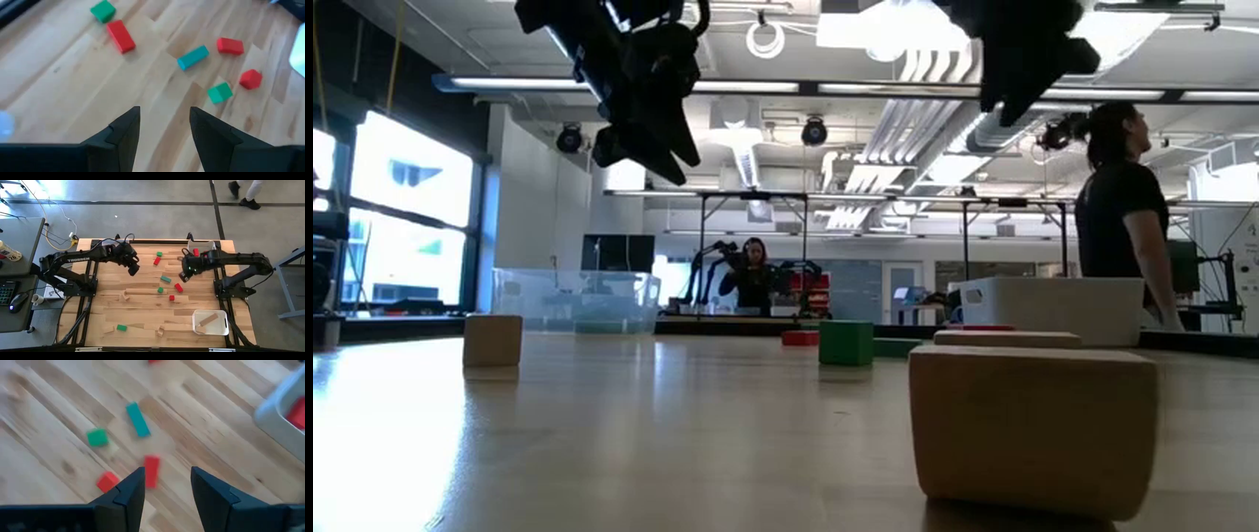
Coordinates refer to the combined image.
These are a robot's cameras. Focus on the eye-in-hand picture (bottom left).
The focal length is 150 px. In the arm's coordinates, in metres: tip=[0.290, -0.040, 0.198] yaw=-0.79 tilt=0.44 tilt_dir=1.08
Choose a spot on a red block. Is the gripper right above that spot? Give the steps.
Red block: pixel (152, 471)
Where the gripper would land: (174, 461)
Offset right in the image ~ -0.044 m
Offset up in the image ~ -0.021 m
Image right, in the arm's axes = (cos(yaw), sin(yaw)) = (cos(-0.79), sin(-0.79)) = (0.704, -0.710)
Image up, in the arm's axes = (-sin(yaw), cos(yaw)) = (0.710, 0.704)
Move = offset right * image right + offset up * image up = -0.044 * (0.704, -0.710) + (-0.021) * (0.710, 0.704) = (-0.046, 0.016) m
New position = tip + move = (0.290, -0.040) + (-0.046, 0.016) = (0.244, -0.024) m
Distance to move = sqrt((-0.046)**2 + 0.016**2) = 0.049 m
Lined up (within 0.02 m)? 0.049 >= 0.02, so no
